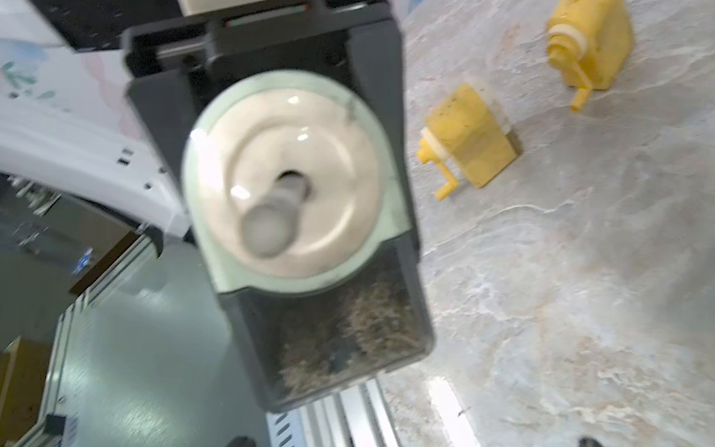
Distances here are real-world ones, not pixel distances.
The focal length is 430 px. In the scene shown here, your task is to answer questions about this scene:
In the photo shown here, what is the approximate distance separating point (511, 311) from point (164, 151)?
0.944 feet

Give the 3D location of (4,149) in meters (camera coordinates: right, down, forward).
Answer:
(-0.278, -0.056, 0.390)

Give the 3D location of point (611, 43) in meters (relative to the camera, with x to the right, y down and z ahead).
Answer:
(0.227, -0.150, 0.350)

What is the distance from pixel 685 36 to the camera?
0.344 metres

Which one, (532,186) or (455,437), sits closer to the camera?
(455,437)

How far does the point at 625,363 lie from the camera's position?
27.6cm

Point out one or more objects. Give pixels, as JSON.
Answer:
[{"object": "smoky clear tray", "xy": [260, 363]}]

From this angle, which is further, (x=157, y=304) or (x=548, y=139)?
(x=157, y=304)

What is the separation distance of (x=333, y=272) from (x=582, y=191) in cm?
30.4

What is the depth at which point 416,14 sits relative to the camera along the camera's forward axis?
62.8 centimetres

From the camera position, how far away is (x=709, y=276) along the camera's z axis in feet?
0.860

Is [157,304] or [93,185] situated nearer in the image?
[93,185]

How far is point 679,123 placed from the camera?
317mm

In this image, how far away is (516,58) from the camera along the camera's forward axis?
18.31 inches

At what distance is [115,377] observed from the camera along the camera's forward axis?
0.699 meters

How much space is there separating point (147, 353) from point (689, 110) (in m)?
0.718

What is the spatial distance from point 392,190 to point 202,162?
5.0cm

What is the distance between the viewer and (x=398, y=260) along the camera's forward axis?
13.0 cm
